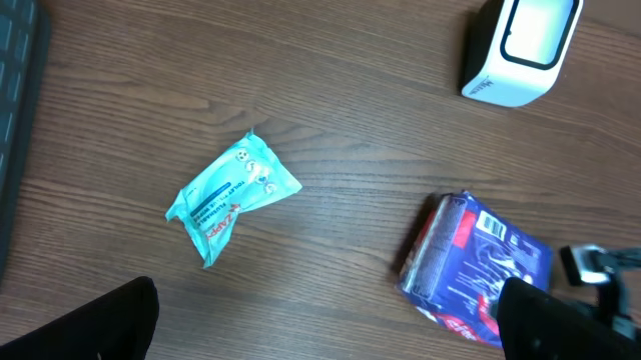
* **the teal packet left-right relation to gripper:** Left
* **remaining stroke from the gripper tips to the teal packet:** 22.4 cm
